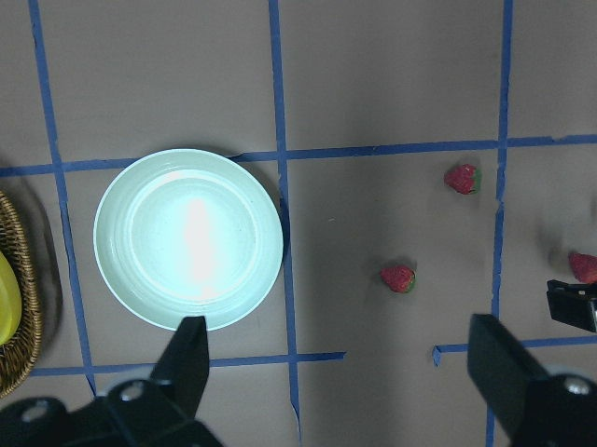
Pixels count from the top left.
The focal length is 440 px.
To get to the plate at (187,230) in this view, which way must the basket at (20,353) slide, left or right?
(1) right
(2) left
1

In the robot's view, is the strawberry at (463,177) wider than 2 cm?
(1) Yes
(2) No
1

Quick one: in the image, is the basket at (20,353) down or up from the plate at (187,230)?
(1) up
(2) down
2

In the photo, does the strawberry at (463,177) lie right or left of the basket at (20,353)?
(1) right
(2) left
1

